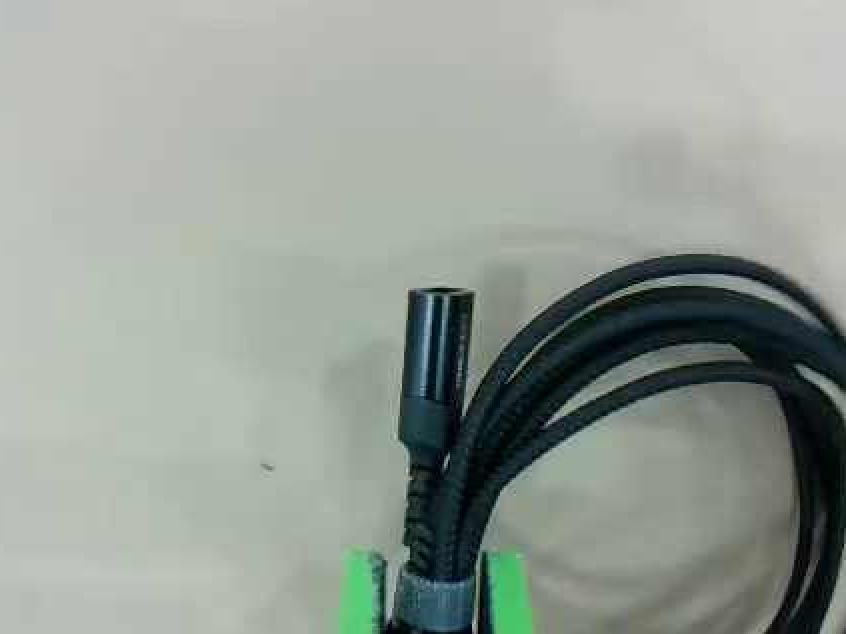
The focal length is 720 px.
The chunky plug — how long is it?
3.3cm

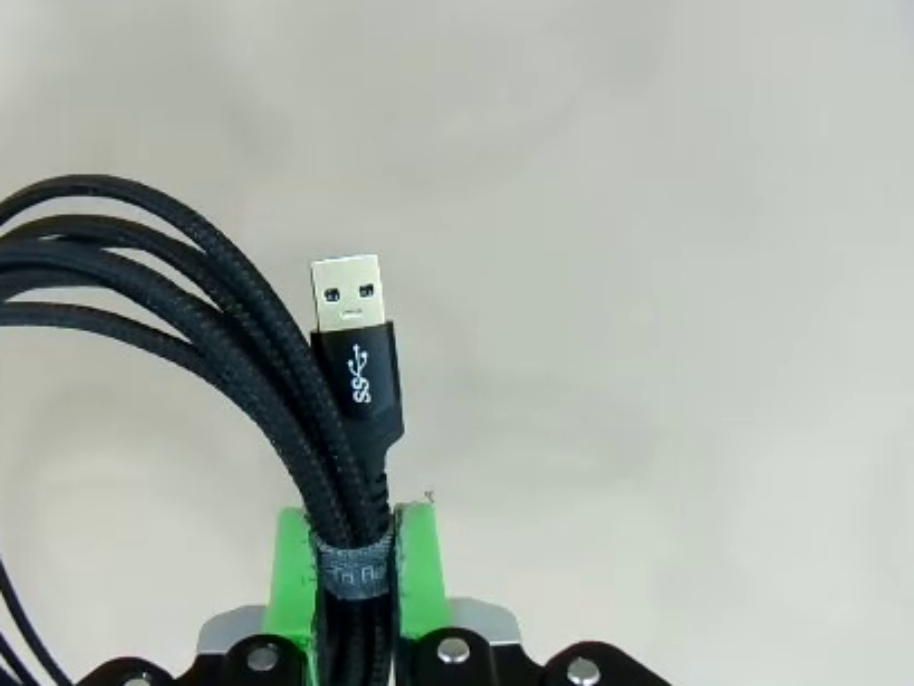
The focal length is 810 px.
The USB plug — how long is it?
3.6cm

